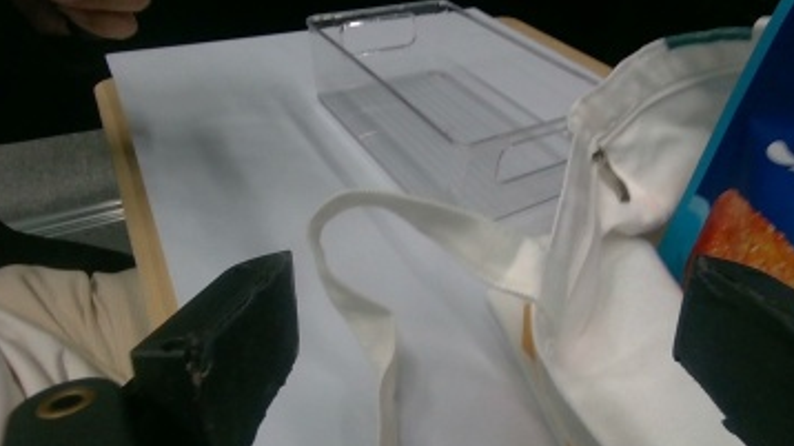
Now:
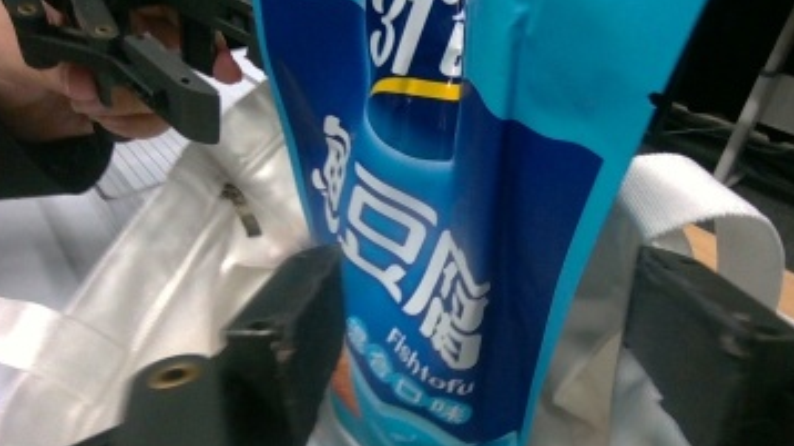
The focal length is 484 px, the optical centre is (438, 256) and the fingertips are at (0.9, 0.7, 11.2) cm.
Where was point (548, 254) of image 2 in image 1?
out of view
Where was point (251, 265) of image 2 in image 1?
[624, 231]
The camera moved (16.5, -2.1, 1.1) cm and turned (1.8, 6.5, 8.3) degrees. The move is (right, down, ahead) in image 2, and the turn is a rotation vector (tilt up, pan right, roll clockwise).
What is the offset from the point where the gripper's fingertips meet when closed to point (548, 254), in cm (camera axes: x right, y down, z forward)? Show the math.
Same point in image 1: out of view, so can't triangulate
Depth by eye ≈ 8.6 cm
Right of the camera = (x - centre x) × depth / focal length = (548 - 438) × 8.6 / 484 = 2.0 cm
Down from the camera = (y - centre y) × depth / focal length = (254 - 256) × 8.6 / 484 = 0.0 cm
Offset = (right, down, depth) - fingertips = (2.0, 0.0, 8.6) - (0.9, 0.7, 11.2) = (1.1, -0.7, -2.6) cm
Between the fingers? maybe
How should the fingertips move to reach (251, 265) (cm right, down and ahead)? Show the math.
Same point in image 1: (624, 231)
Lens distortion: small
Corrected for the turn = (624, 231) rotated by (-1.8, -6.5, -8.3) degrees = (559, 225)
Shift in x = 559 - 251 = 308 px
Pixels from centre = 559 - 438 = 121 px
Depth = (focal length × move right - pixels from centre × move ahead) / shift = (484 × 16.5 - 121 × 1.1) / 308 = (7986 - 133.1) / 308 = 7852.9 / 308 = 25.5 cm
Right of the camera = (x - centre x) × depth / focal length = (251 - 438) × 25.5 / 484 = -9.9 cm
Down from the camera = (y - centre y) × depth / focal length = (265 - 256) × 25.5 / 484 = 0.5 cm
Offset = (right, down, depth) - fingertips = (-9.9, 0.5, 25.5) - (0.9, 0.7, 11.2) = (-10.8, -0.2, 14.3) cm
Between the fingers? no
